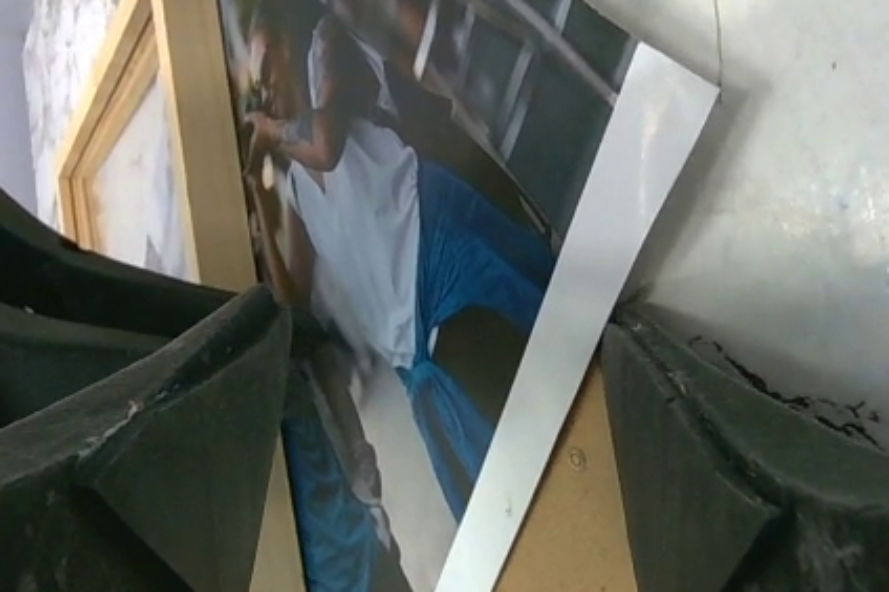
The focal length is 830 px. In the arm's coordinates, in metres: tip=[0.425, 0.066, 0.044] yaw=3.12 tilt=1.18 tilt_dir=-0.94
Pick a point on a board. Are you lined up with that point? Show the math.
Board: pixel (571, 590)
Where the gripper would land if lowered straight down: (547, 310)
Gap right in the image ≈ 0.002 m
Gap up in the image ≈ -0.058 m
Image right, in the arm's axes = (cos(yaw), sin(yaw)) = (cos(3.12), sin(3.12)) = (-1.000, 0.022)
Image up, in the arm's axes = (-sin(yaw), cos(yaw)) = (-0.022, -1.000)
Move = gap right * image right + gap up * image up = 0.002 * (-1.000, 0.022) + (-0.058) * (-0.022, -1.000) = (-0.001, 0.058) m
Goal = tip + move = (0.425, 0.066) + (-0.001, 0.058) = (0.424, 0.124) m
Distance to move = sqrt((-0.001)^2 + 0.058^2) = 0.058 m
Lined up (within 0.02 m)? 0.058 >= 0.02, so no
